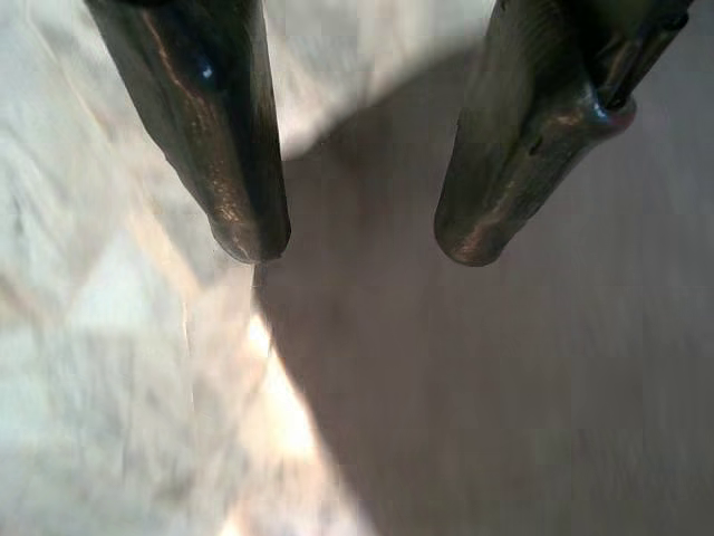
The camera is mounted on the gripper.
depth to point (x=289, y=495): 102.5cm.
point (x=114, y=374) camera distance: 92.0cm.
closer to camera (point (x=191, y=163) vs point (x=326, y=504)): Point (x=191, y=163).
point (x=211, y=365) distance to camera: 89.4cm.
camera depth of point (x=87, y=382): 93.3cm.
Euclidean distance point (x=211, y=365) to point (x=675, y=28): 93.4cm.
